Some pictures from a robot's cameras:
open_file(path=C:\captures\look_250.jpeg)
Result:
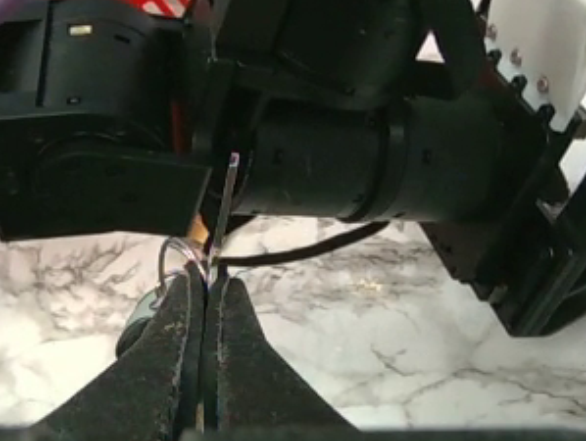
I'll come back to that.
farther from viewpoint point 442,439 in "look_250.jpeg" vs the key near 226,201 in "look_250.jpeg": key near 226,201 in "look_250.jpeg"
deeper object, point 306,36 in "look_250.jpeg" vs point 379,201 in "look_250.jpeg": point 379,201 in "look_250.jpeg"
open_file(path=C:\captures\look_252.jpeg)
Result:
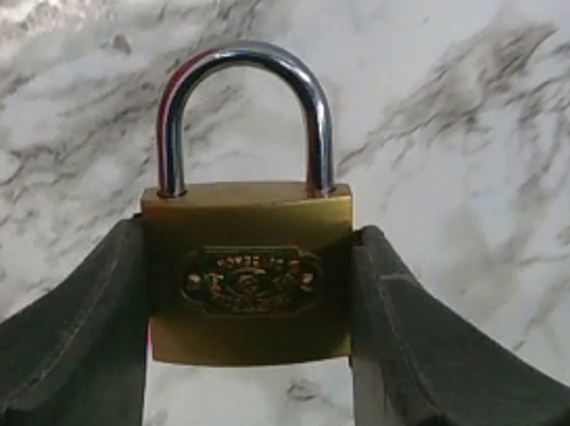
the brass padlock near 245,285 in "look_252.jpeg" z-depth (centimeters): 14.3
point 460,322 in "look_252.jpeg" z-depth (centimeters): 9.8
